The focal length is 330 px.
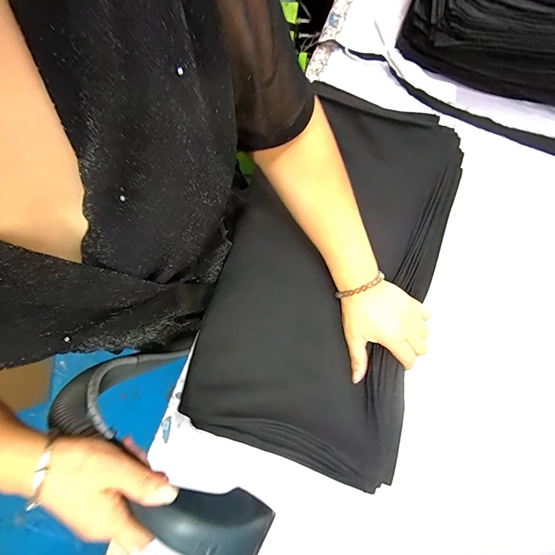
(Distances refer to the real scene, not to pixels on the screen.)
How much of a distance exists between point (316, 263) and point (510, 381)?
1.339 feet

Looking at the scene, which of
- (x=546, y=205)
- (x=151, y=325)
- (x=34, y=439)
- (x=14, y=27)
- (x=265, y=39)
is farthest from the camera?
(x=546, y=205)

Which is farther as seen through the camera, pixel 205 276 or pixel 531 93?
pixel 531 93

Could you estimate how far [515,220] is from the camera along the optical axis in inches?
23.15

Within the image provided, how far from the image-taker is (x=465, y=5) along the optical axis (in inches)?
18.25

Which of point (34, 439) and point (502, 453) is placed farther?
point (502, 453)

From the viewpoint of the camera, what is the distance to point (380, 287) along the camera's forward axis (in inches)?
17.25

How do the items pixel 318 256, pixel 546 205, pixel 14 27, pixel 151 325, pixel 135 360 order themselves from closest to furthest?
pixel 14 27
pixel 151 325
pixel 318 256
pixel 135 360
pixel 546 205

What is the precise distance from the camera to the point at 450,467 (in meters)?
0.513

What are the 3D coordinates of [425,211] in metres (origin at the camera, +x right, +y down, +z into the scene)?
(0.216, -0.097, 0.479)

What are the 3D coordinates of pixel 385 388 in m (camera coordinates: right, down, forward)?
(0.140, 0.145, 0.425)

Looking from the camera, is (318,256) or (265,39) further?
(318,256)

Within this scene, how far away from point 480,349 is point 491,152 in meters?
0.351

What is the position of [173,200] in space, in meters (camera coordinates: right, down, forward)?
(-0.064, -0.048, 0.202)

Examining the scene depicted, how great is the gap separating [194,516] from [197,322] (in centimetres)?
24.3

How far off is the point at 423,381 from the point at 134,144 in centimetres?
60.7

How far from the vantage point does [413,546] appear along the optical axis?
0.448 metres

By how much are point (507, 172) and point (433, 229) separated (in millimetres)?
222

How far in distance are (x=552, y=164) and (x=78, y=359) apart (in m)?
1.568

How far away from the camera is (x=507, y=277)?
594mm

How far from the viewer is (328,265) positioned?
43.4 centimetres

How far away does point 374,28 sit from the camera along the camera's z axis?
582 mm

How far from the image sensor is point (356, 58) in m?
0.567
